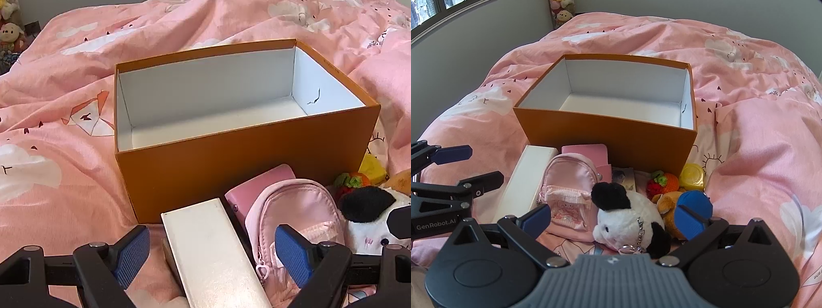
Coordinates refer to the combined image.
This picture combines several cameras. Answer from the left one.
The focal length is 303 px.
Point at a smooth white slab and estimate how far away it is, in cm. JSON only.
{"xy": [217, 261], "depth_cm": 24.0}
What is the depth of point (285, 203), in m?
0.246
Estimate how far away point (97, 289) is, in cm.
7.2
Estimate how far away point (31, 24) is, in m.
1.718
